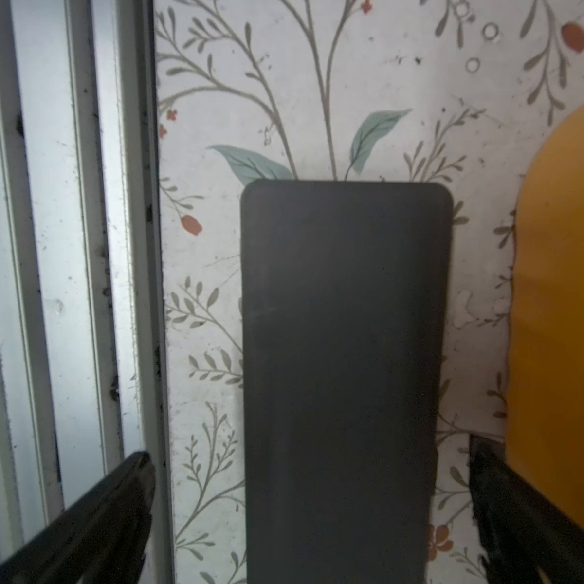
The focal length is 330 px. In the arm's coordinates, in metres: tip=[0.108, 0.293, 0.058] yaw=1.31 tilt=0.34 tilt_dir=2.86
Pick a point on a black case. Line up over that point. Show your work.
Black case: at (343, 246)
Spot straight below the gripper: (313, 426)
Error right in the image ≈ 0.009 m
Error up in the image ≈ 0.060 m
Image right, in the arm's axes = (cos(yaw), sin(yaw)) = (cos(1.31), sin(1.31)) = (0.258, 0.966)
Image up, in the arm's axes = (-sin(yaw), cos(yaw)) = (-0.966, 0.258)
Move = error right × image right + error up × image up = 0.009 × (0.258, 0.966) + 0.060 × (-0.966, 0.258) = (-0.056, 0.024) m
Goal = tip + move = (0.108, 0.293) + (-0.056, 0.024) = (0.052, 0.317) m
Distance to move = √((-0.056)² + 0.024²) = 0.061 m
Already lined up (within 0.02 m)? 0.061 ≥ 0.02, so no
